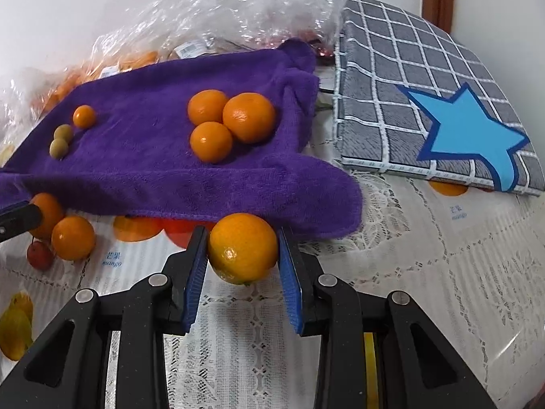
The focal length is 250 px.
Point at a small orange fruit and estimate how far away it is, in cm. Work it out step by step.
Pixel: (248, 115)
Opposite edges: (232, 97), (268, 137)
Apparent size = sqrt((268 - 232)^2 + (137 - 97)^2) = 54 px
Real size ≈ 4.3 cm
Distance from the camera = focal length * real size / apparent size = 250 * 4.3 / 54 = 19.9 cm
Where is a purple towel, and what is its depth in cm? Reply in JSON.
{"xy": [134, 164], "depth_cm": 20.9}
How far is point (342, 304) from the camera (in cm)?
6.6
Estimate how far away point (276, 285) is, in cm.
12.3
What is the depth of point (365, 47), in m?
0.231
